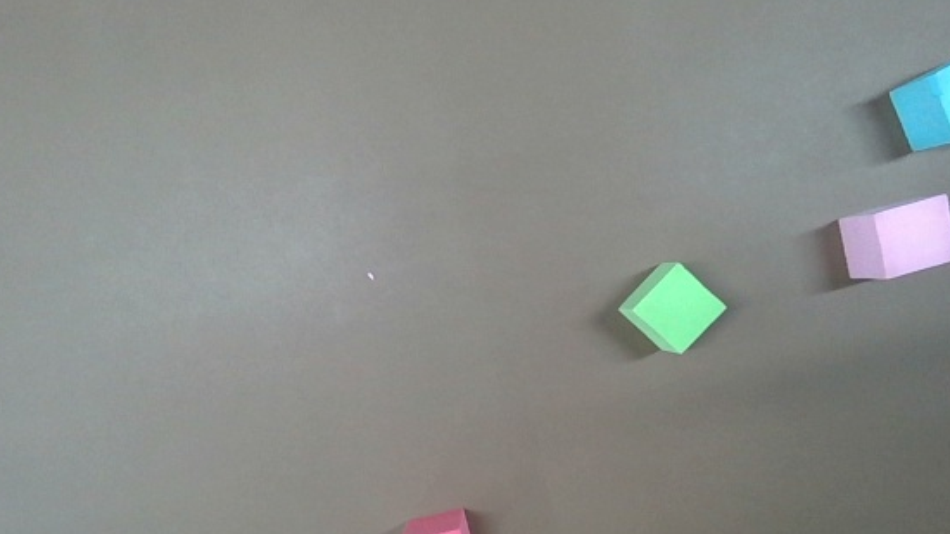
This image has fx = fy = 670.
In reality, the green block seen at column 672, row 308 is 0.068 metres wide.
From the lens, the pink block seen at column 893, row 241 is about 0.581 metres away.
Measured in 3D, the distance from the pink block seen at column 893, row 241 to the green block seen at column 672, row 308 is 0.199 metres.
